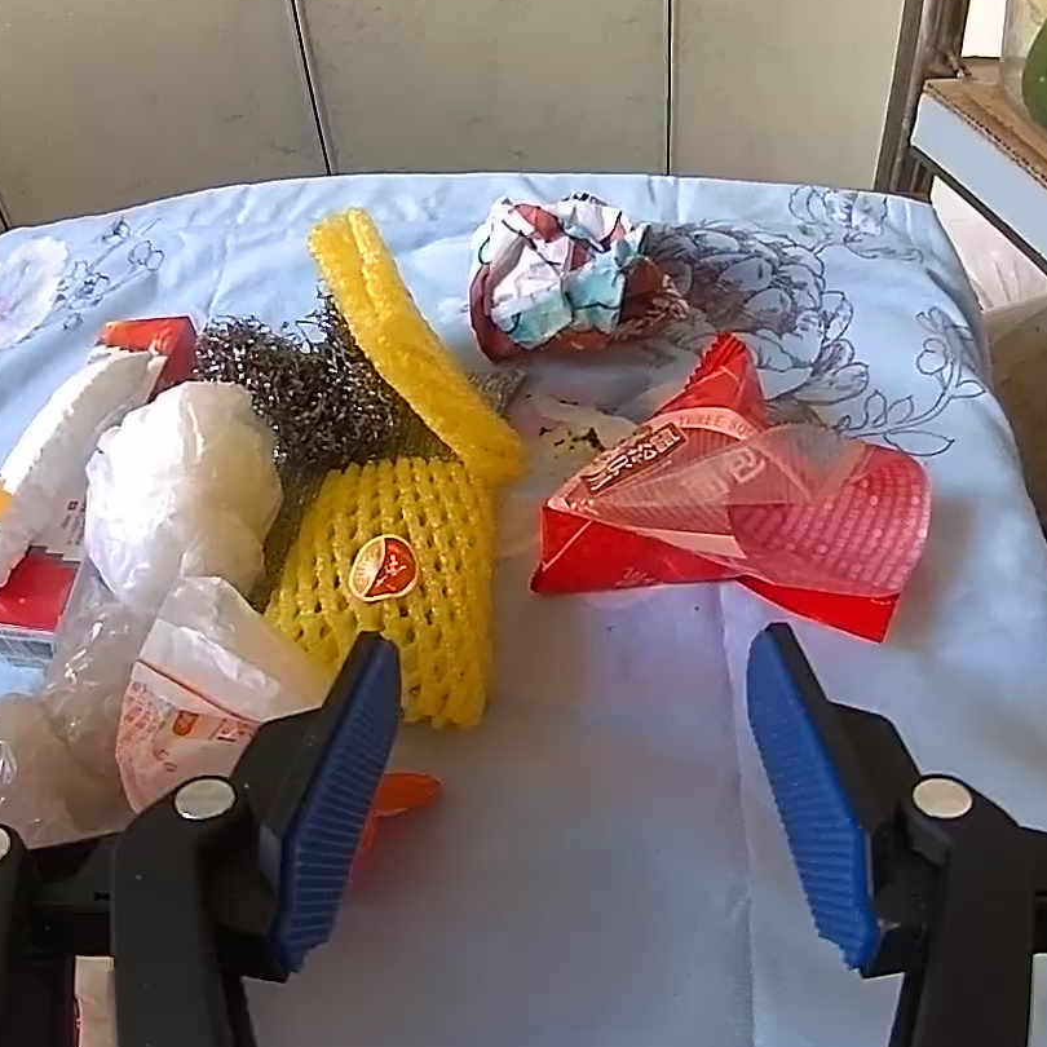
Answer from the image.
Q1. After swapping the crumpled paper ball located at (571, 281) with the red wrapper located at (740, 520), is the crumpled paper ball located at (571, 281) on the right or left side of the red wrapper located at (740, 520), as seen by the camera?
A1. Right.

Q2. If the crumpled paper ball located at (571, 281) drifted to the right in the image, would it gain clearance from the red wrapper located at (740, 520)?
A2. No.

